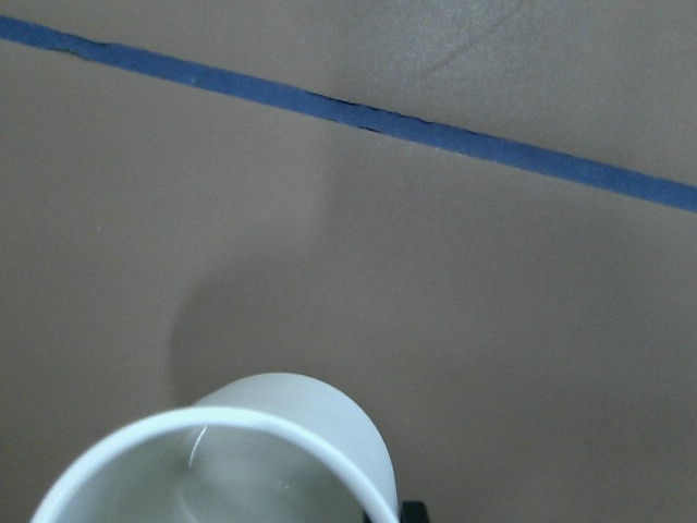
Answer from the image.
Question: What distance is point (656, 48) from the camera at in cm? Say it as you would aloud.
Answer: Twenty centimetres.

Question: At what distance from the camera does point (260, 253) appear in cm? Say it as you would aloud.
Answer: Twenty centimetres.

Question: Between point (195, 169) and point (608, 278), what's the distance in cm? Say it as you would aloud.
Answer: Seventeen centimetres.

Question: From where the camera stands, is point (193, 326) or point (101, 485) closer?
Answer: Point (101, 485).

Question: Camera-to-point (50, 96) range in cm? Say it as you would aloud.
Answer: Twenty-one centimetres.

Question: depth from camera for point (195, 169)
Report lengths in cm. Say it as you would aloud.
Answer: Twenty-one centimetres.

Question: How far off is point (608, 278) from whoever took this picture in cm? Say it as you would aloud.
Answer: Twenty centimetres.

